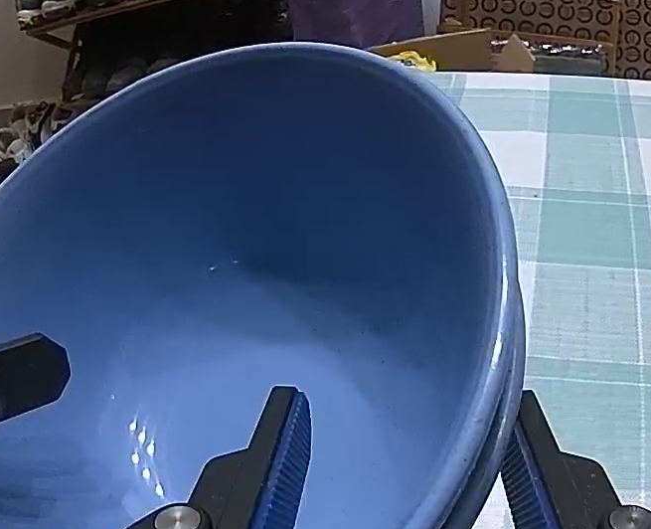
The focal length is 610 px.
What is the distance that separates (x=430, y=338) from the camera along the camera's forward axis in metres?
0.153

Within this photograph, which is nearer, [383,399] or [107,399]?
[383,399]

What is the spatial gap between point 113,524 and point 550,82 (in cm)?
50.2

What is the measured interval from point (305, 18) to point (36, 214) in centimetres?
90.3

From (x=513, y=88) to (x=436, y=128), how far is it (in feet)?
1.383

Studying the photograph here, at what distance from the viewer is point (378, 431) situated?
0.159 m

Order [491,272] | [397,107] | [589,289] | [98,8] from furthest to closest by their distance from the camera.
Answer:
[98,8]
[589,289]
[397,107]
[491,272]

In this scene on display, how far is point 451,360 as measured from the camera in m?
0.142

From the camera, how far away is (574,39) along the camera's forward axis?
1.060 m

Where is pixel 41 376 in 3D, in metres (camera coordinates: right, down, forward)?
(-0.078, 0.030, 0.152)

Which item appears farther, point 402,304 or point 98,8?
point 98,8

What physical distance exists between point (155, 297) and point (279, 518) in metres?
0.126

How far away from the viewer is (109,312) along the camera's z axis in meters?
0.198

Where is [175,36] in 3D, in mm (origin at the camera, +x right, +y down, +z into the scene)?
(-345, -503, 1269)

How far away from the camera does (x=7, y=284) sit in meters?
0.179

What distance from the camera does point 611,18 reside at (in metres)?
1.023

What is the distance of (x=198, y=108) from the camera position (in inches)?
7.28

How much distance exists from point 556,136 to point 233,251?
1.101 feet

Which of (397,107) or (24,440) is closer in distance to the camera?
(397,107)

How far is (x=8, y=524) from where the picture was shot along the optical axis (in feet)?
0.474

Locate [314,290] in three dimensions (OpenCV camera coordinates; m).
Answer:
(-0.003, 0.008, 0.191)

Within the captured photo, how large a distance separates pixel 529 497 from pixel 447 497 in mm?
15

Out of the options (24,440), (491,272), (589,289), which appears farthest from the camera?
(589,289)
